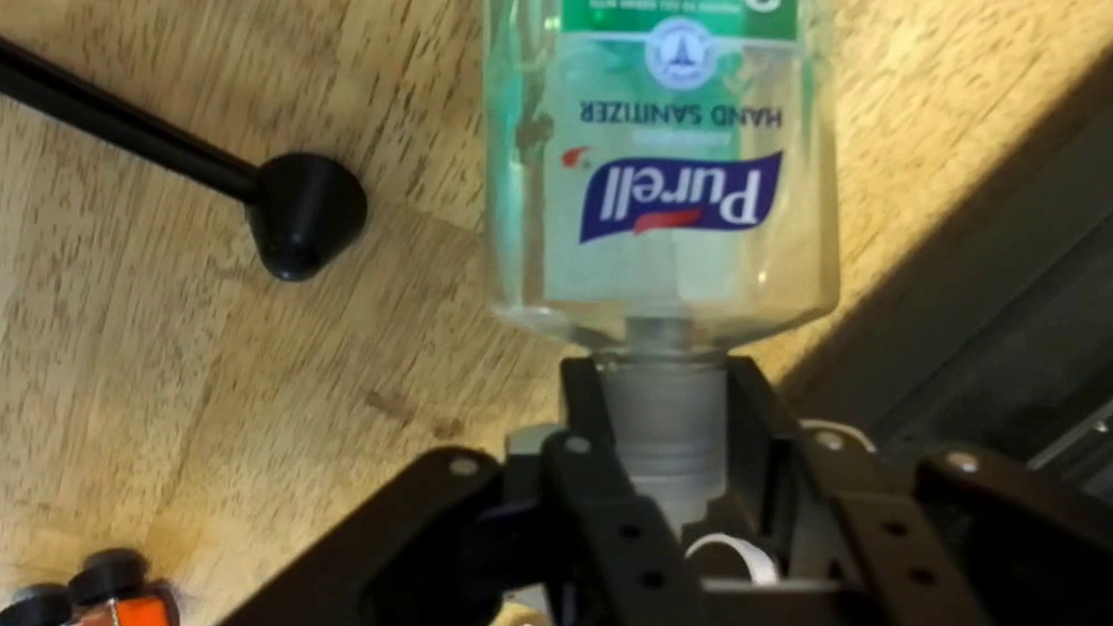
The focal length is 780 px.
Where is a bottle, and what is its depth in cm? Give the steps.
Location: (659, 41)
Edge pixels: (487, 226), (834, 217)
Apparent size = sqrt((834 - 487)^2 + (226 - 217)^2) = 347 px
Actual size ≈ 6.7 cm
Distance from the camera = focal length * actual size / apparent size = 780 * 6.7 / 347 = 15.1 cm
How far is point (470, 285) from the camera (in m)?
0.279
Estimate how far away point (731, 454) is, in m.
0.156
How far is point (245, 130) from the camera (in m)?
0.235
